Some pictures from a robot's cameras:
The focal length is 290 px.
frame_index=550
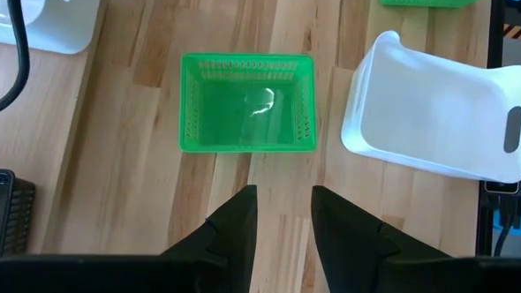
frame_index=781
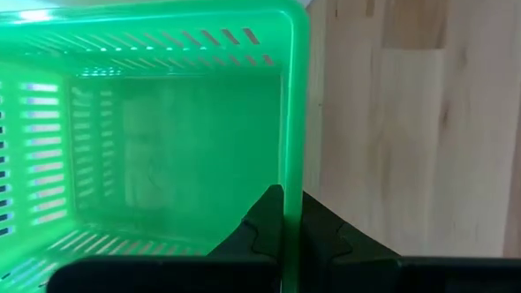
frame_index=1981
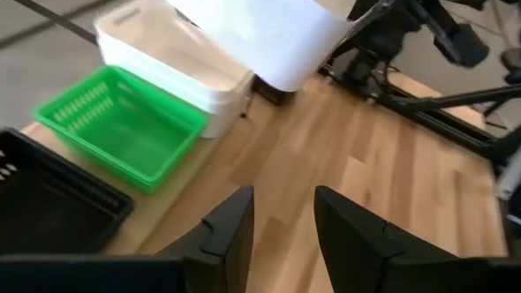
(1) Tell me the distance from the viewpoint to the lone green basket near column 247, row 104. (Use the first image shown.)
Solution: The depth is 38.1 cm.
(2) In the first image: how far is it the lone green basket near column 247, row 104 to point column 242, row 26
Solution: Best guess: 10.9 cm.
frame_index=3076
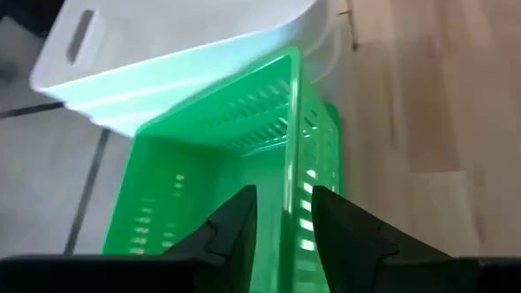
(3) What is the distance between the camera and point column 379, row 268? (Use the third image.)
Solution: I'd estimate 6.0 cm.
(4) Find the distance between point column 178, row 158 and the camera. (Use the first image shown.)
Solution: That's 36.6 cm.
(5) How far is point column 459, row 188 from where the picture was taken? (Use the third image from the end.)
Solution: It's about 18.4 cm away.
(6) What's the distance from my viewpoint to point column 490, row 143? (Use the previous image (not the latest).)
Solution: Estimated at 66.3 cm.
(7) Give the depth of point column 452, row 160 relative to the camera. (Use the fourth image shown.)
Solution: Depth: 23.0 cm.
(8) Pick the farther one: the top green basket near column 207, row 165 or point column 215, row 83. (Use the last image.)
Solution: The top green basket near column 207, row 165 is more distant.
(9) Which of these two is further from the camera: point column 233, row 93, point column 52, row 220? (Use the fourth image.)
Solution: Point column 52, row 220 is the farther one.
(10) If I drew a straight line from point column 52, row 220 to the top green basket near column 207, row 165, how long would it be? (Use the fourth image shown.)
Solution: Just about 192.3 cm.
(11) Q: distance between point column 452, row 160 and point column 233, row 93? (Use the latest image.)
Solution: The distance is about 18.8 cm.
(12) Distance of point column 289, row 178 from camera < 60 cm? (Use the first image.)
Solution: yes
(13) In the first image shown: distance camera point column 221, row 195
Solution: Point column 221, row 195 sits about 36.4 cm away.
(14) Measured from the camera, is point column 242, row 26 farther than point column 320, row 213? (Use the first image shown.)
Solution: yes
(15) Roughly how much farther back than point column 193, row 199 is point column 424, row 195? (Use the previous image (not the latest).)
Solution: Close to 12.5 cm.
